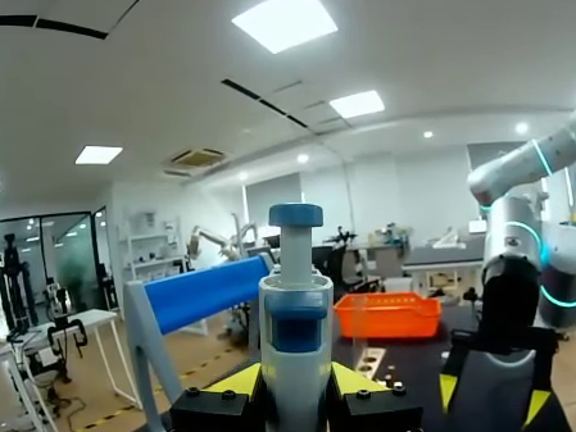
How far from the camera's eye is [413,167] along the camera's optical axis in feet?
16.327

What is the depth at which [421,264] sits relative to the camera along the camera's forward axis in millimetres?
1809

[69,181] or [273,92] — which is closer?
[273,92]

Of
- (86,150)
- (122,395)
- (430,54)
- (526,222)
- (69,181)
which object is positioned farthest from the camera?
(69,181)

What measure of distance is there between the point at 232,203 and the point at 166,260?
254.9cm

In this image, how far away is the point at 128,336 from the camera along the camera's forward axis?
28.0 centimetres

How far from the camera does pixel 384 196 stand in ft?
17.121

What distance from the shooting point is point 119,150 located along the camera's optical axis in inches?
124.05

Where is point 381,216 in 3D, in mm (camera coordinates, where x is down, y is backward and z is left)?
(-38, -5225, -1857)

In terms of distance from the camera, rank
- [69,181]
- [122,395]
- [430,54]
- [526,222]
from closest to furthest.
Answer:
[526,222], [122,395], [430,54], [69,181]

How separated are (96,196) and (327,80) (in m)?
4.930

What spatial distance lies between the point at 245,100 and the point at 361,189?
332.2 centimetres

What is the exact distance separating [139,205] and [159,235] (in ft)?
2.374

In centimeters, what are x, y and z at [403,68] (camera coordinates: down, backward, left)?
(-159.5, -236.7, -115.8)

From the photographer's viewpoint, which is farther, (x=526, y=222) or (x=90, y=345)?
(x=90, y=345)

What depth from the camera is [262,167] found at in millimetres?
5388

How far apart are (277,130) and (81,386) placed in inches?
158.41

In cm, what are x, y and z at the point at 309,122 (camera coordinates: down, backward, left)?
(-136.0, -376.4, -30.2)

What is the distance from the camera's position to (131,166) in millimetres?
3991

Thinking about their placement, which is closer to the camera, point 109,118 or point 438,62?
point 438,62

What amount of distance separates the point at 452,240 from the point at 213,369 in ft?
9.025

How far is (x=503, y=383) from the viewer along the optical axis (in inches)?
11.71

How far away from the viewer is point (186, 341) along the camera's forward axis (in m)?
2.828
